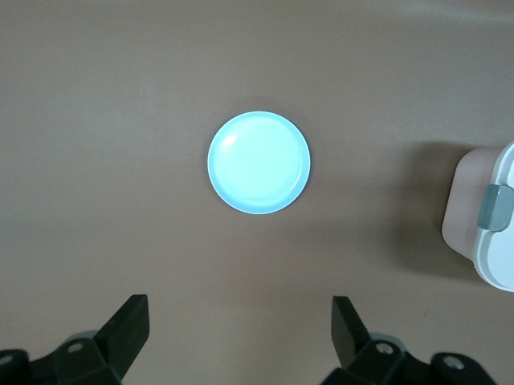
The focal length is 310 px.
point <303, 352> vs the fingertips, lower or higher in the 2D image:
lower
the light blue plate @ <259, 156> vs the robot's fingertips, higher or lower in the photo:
higher
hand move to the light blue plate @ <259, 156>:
1.0 cm to the right, 9.8 cm up and 42.3 cm forward
